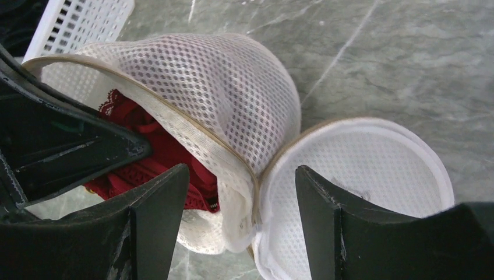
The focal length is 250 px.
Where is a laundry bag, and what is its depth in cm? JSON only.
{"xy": [206, 83], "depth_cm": 16.7}
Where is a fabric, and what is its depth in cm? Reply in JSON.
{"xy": [120, 110], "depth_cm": 17.4}
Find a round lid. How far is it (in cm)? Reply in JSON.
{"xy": [364, 151], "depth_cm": 19.6}
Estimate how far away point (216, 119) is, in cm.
16.6
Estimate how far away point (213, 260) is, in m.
0.278
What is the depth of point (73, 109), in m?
0.152
